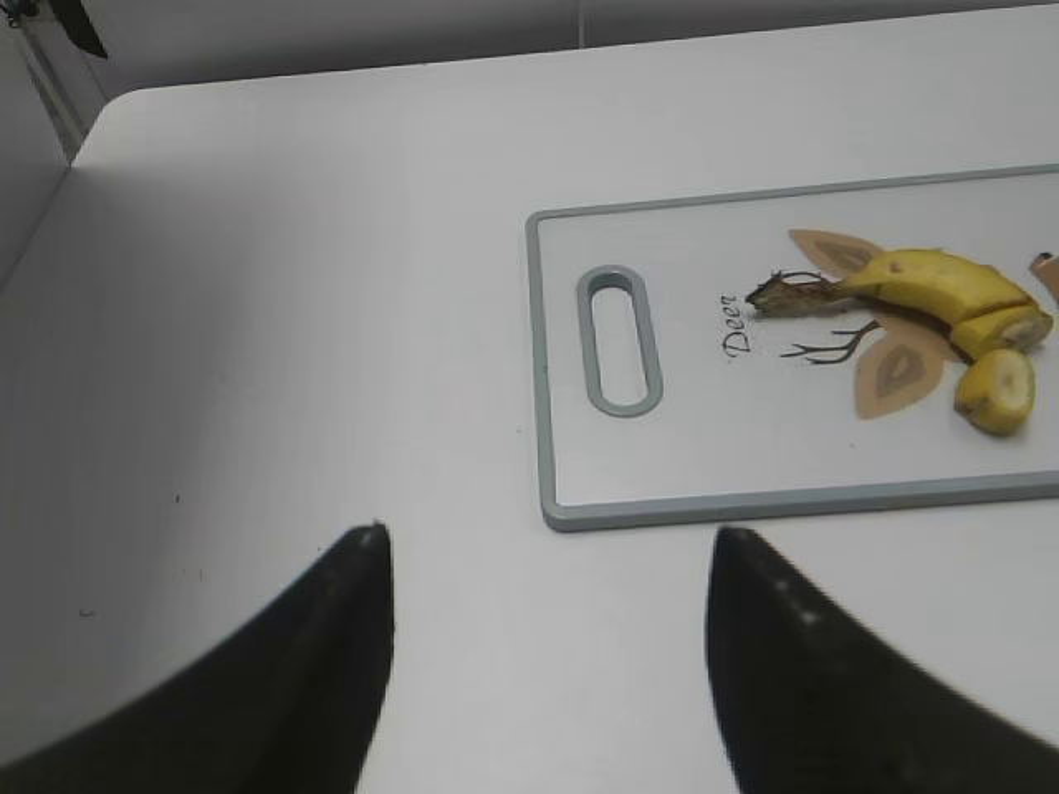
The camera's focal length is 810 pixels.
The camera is 13.4 inches above the work surface.
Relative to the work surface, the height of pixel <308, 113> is 0.0 inches.
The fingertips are 9.0 inches off the work surface.
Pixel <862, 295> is 0.6 inches above the work surface.
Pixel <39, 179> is 0.6 inches above the work surface.
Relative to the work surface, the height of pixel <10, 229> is 0.6 inches.
